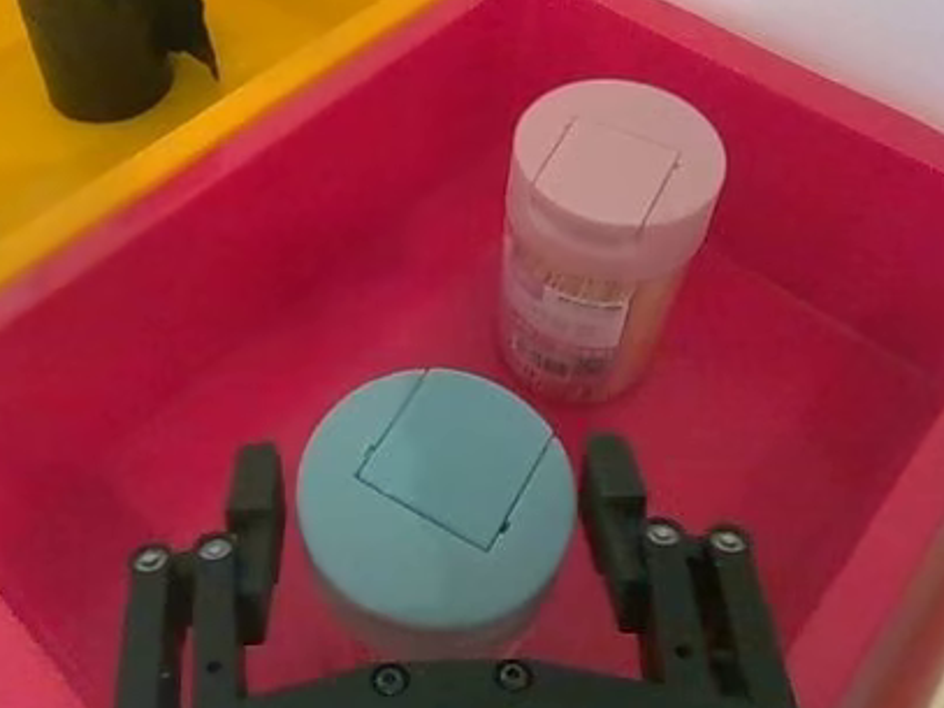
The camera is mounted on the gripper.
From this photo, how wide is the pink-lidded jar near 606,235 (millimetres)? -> 45 millimetres or so.
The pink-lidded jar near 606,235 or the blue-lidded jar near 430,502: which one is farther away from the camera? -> The pink-lidded jar is more distant.
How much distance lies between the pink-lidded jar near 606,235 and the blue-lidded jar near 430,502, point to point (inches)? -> Around 3.0 inches, point to point.
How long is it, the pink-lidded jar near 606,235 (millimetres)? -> Roughly 86 millimetres.
